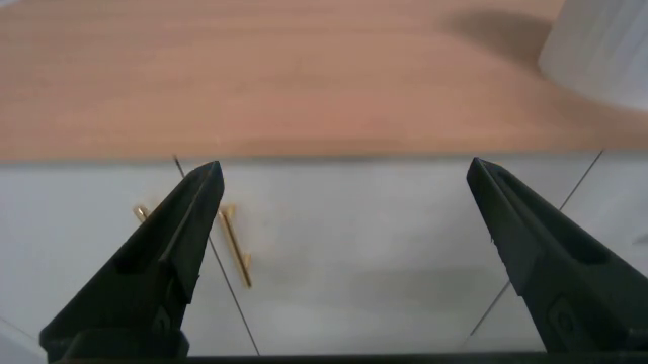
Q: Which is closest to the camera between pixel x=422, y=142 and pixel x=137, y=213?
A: Pixel x=422, y=142
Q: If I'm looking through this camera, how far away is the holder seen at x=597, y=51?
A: 27.8 cm
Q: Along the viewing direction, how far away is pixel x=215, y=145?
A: 24.8 cm
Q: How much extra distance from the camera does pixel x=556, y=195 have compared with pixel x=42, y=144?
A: 5.3 cm
